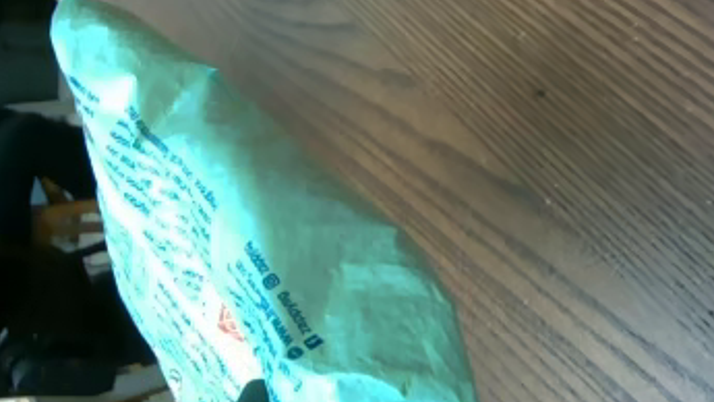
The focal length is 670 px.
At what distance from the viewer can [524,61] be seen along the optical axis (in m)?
0.238

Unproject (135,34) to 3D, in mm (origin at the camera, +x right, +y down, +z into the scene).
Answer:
(-47, -35, 138)

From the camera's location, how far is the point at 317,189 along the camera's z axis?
0.330 ft

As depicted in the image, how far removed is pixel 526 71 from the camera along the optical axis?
23.8 centimetres

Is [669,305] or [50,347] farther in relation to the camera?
[50,347]

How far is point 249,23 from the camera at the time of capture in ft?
1.320

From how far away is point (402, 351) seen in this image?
0.081 m

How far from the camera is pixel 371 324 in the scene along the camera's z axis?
8.3 cm

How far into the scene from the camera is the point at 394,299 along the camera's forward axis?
0.085 m

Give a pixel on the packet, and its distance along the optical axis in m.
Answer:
(236, 237), 0.095 m

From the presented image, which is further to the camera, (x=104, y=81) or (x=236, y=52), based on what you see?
(x=236, y=52)

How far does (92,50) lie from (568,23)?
153 millimetres

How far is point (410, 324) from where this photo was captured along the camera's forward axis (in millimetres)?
84

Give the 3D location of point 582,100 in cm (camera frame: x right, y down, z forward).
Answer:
(7.4, -3.3, 22.1)

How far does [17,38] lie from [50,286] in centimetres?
352.1

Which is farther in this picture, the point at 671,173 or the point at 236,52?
the point at 236,52

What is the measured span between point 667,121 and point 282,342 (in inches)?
6.25

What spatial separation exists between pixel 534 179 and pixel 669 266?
5.5 centimetres
